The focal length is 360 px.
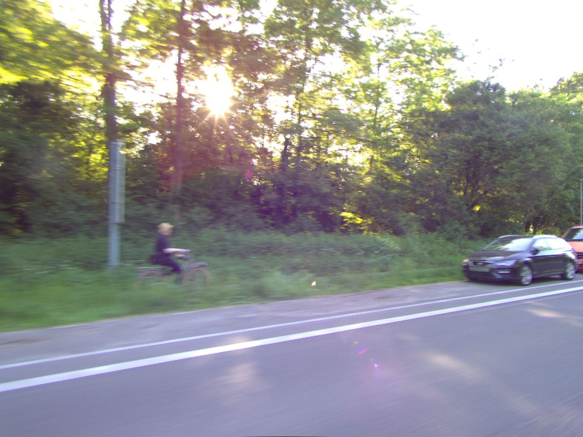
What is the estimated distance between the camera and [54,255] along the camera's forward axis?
10.6 metres

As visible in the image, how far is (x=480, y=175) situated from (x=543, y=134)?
432 centimetres

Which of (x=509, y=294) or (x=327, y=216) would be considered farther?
(x=327, y=216)

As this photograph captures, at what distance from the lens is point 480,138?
1946cm

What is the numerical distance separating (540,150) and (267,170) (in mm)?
14527

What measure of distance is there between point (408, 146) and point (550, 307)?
2031 cm

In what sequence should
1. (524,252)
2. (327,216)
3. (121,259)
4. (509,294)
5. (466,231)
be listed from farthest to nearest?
(327,216)
(466,231)
(121,259)
(524,252)
(509,294)

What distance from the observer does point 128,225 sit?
14111mm

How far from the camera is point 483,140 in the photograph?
62.6 feet

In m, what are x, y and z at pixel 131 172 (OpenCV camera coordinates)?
(-7.60, -2.09, 16.99)

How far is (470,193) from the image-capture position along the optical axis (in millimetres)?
20342

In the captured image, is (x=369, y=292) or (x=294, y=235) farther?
(x=294, y=235)

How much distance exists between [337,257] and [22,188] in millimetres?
15823

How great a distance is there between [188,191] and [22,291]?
34.8 ft

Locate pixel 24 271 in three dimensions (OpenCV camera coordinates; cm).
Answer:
(-722, 137, 962)

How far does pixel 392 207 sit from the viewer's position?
2110 centimetres

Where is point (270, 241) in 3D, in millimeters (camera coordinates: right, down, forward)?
(-847, 877, 14208)

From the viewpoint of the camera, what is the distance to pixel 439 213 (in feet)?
68.2

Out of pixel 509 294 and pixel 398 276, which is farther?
pixel 398 276

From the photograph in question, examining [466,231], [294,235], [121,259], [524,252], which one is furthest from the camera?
[466,231]

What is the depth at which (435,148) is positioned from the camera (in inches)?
846

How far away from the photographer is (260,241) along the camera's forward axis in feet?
46.0

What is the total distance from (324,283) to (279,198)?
10170 mm
